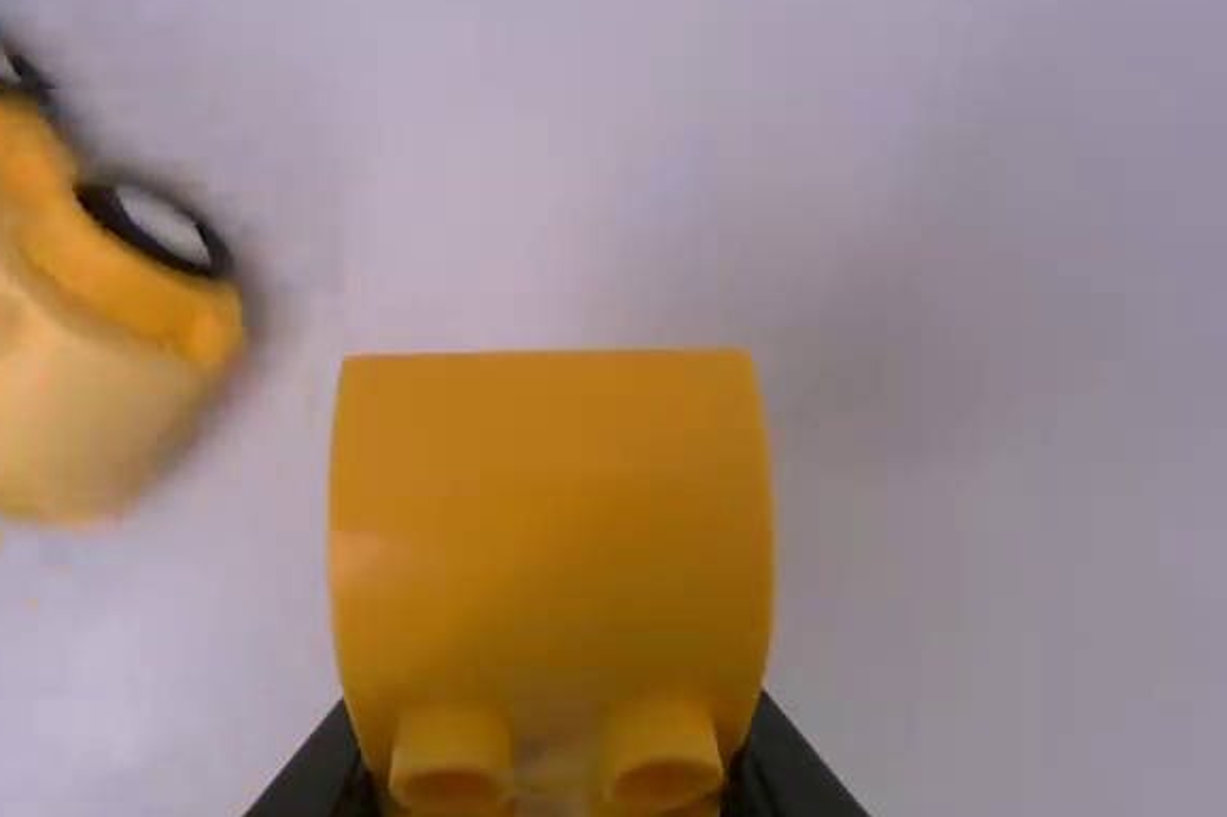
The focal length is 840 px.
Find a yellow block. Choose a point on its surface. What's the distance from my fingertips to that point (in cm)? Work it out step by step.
Where the fingertips would meet: pixel (556, 709), depth ≈ 9.5 cm
Yellow block: pixel (555, 516), depth ≈ 6.5 cm
Ahead = object depth − fingertip depth = 6.5 − 9.5 = -3.0 cm
Right of the fingertips ≈ 0.0 cm
Down from the fingertips ≈ -2.6 cm
Straight-line distance = √(ahead² + right² + down²) = √((-3.0)² + 0.0² + (-2.6)²) = 4.0 cm
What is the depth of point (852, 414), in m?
0.142
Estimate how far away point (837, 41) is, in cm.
13.4
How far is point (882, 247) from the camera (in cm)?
13.7
